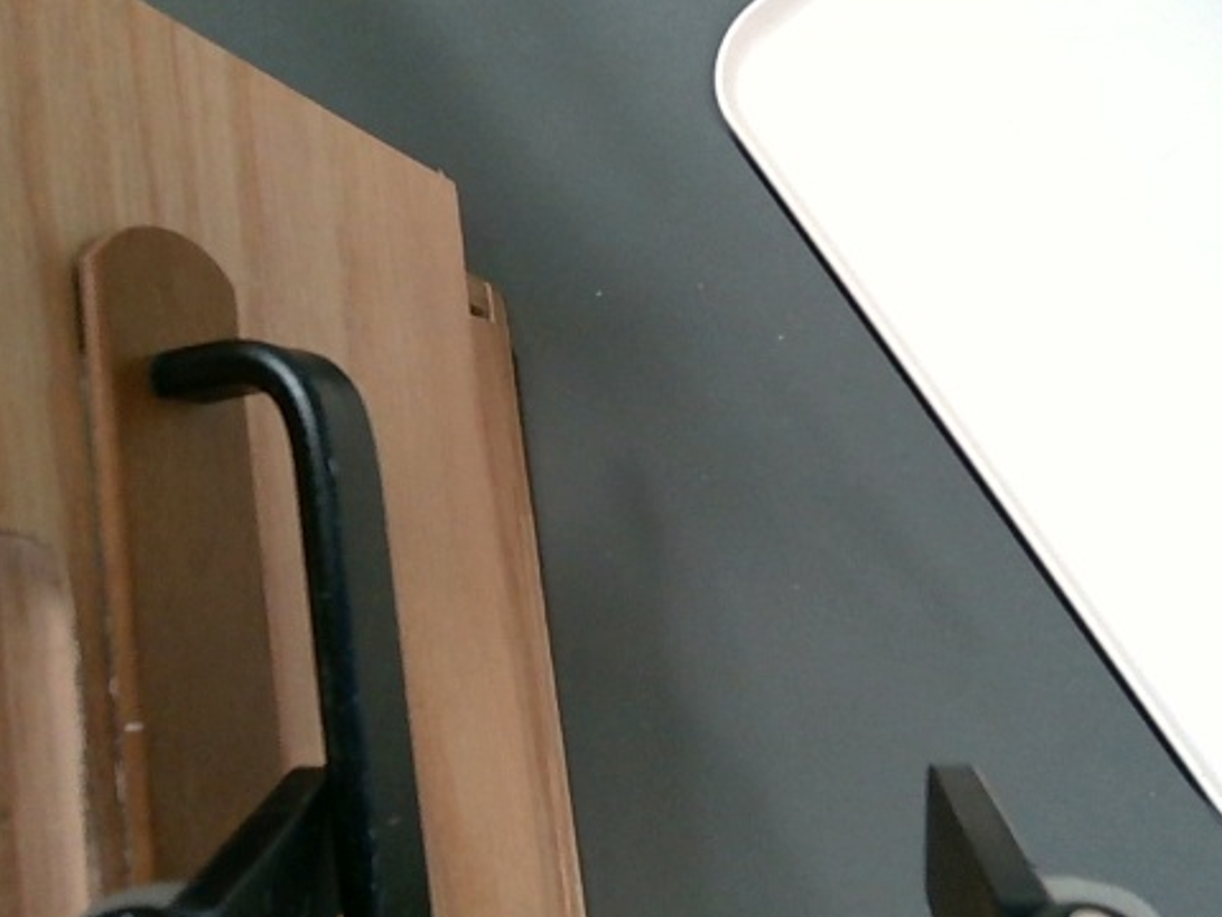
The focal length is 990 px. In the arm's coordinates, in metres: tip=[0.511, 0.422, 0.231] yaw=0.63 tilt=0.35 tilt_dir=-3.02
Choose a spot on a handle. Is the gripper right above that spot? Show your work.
Handle: at (357, 673)
Going straight down, the gripper lands at: (859, 598)
Offset right in the image ≈ -0.028 m
Offset up in the image ≈ 0.021 m (measured parallel to the ground, though from here the point appears below the landing spot)
Image right, in the arm's axes = (cos(yaw), sin(yaw)) = (cos(0.63), sin(0.63)) = (0.808, 0.589)
Image up, in the arm's axes = (-sin(yaw), cos(yaw)) = (-0.589, 0.808)
Move = offset right * image right + offset up * image up = -0.028 * (0.808, 0.589) + 0.021 * (-0.589, 0.808) = (-0.035, 0.000) m
Target = tip + move = (0.511, 0.422) + (-0.035, 0.000) = (0.476, 0.422) m
Length of the move = sqrt((-0.035)^2 + 0.000^2) = 0.035 m
Lined up (within 0.02 m)? 0.035 >= 0.02, so no
